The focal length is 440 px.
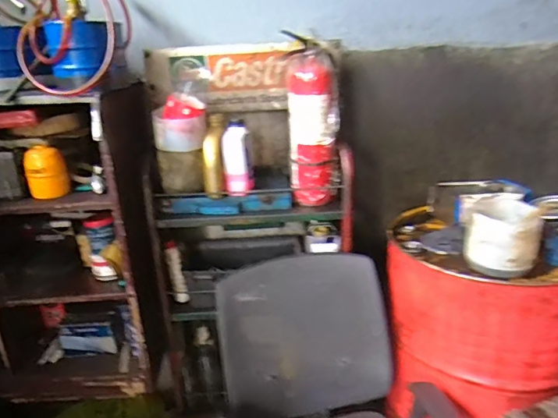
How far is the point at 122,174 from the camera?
122.5 cm

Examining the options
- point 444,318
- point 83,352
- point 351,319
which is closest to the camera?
point 444,318

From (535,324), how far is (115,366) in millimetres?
1232

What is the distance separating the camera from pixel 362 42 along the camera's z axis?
5.567 feet

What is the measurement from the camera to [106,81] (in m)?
1.18

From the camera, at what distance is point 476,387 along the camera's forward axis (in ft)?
3.93

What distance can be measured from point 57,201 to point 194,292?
0.53m

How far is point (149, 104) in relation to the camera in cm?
151.6

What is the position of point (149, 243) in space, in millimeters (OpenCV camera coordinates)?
(-396, 106, 1358)

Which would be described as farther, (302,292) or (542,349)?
(302,292)

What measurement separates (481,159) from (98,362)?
162.0 centimetres

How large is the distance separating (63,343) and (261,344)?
66.9 cm

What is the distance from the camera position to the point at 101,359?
1.48 meters

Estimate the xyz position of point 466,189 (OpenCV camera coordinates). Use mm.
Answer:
(631, -67, 1499)

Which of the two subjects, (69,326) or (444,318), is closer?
(444,318)

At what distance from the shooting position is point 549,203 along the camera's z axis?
4.057 feet

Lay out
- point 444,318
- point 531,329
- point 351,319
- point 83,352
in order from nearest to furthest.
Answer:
1. point 531,329
2. point 444,318
3. point 351,319
4. point 83,352

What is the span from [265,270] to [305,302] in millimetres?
160

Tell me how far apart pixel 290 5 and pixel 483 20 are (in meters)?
0.70

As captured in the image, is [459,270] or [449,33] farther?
[449,33]

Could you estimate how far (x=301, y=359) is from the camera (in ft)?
4.65

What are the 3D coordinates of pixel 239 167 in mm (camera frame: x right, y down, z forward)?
(-119, -127, 1355)

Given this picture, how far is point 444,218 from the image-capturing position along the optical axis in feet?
5.10
